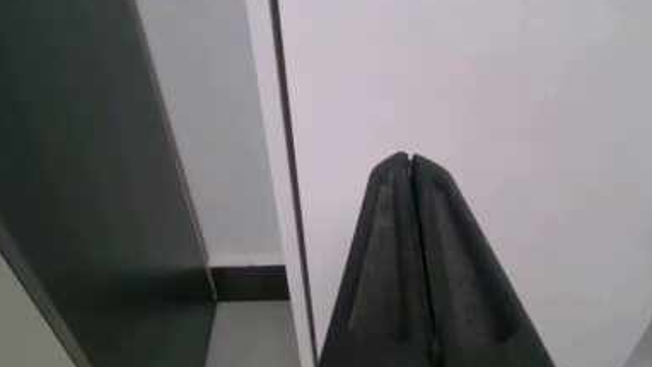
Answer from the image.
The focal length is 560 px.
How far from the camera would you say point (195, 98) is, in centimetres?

roughly 59.8 cm

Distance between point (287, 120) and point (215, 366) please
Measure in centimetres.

roughly 54.6 cm

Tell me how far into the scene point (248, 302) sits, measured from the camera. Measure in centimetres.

roughly 80.0 cm

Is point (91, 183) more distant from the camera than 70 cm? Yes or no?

no

